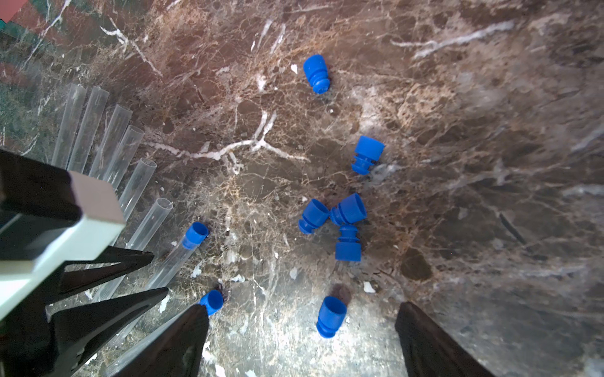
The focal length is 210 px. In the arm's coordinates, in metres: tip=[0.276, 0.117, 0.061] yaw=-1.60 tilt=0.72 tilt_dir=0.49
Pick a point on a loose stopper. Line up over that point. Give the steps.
Loose stopper: at (331, 317)
Going straight down, the gripper lands at: (330, 285)
Error right in the image ≈ 0.004 m
Error up in the image ≈ -0.013 m
Image right, in the arm's axes = (cos(yaw), sin(yaw)) = (cos(-1.60), sin(-1.60)) = (-0.029, -1.000)
Image up, in the arm's axes = (-sin(yaw), cos(yaw)) = (1.000, -0.029)
Move = error right × image right + error up × image up = 0.004 × (-0.029, -1.000) + (-0.013) × (1.000, -0.029) = (-0.013, -0.004) m
Target = tip + move = (0.276, 0.117) + (-0.013, -0.004) = (0.263, 0.113) m
Distance to move = √((-0.013)² + (-0.004)²) = 0.014 m
Lined up before moving (within 0.02 m)? 0.014 < 0.02, so yes
